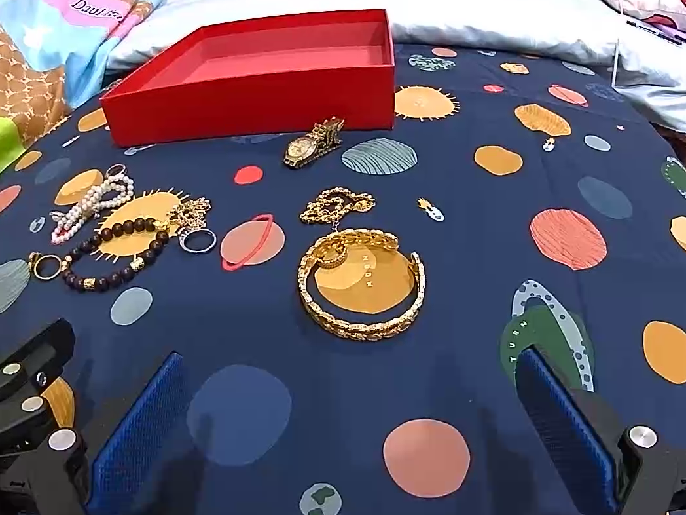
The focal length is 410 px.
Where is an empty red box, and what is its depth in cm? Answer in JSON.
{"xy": [253, 101], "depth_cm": 27.6}
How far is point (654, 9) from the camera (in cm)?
67.1
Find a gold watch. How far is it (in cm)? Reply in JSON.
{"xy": [311, 146], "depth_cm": 26.0}
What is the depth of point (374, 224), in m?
0.217
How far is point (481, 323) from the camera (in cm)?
16.6
